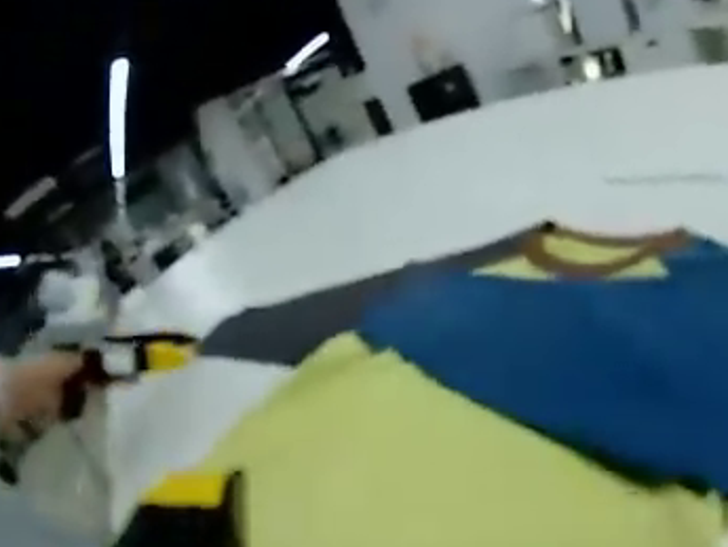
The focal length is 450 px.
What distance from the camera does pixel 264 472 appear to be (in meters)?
0.279

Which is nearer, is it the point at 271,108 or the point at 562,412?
the point at 562,412

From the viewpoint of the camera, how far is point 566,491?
0.157 metres

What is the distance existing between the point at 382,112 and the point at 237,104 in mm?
3050

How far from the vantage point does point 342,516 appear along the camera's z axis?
213 millimetres

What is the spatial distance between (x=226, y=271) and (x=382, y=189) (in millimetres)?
378

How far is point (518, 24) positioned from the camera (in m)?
2.297

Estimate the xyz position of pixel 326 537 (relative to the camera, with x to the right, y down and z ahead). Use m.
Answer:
(-0.029, 0.138, 0.207)

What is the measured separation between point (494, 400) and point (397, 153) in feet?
3.278

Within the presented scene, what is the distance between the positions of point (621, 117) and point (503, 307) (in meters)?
0.489

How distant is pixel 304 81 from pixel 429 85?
11.251 feet

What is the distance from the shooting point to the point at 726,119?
389mm

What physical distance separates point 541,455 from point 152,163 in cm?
622.0

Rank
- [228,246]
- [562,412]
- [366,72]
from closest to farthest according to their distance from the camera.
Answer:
[562,412], [228,246], [366,72]

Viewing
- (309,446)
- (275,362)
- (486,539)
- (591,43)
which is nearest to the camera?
(486,539)

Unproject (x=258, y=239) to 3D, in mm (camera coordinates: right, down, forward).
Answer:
(-259, -79, 1052)

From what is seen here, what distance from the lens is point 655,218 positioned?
11.80 inches

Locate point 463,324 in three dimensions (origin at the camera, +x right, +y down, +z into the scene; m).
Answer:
(0.069, 0.036, 0.302)

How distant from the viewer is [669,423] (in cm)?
14.7

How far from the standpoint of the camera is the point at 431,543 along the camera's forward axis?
0.172m

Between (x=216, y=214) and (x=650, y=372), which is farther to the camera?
(x=216, y=214)

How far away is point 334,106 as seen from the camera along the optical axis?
550.1 centimetres
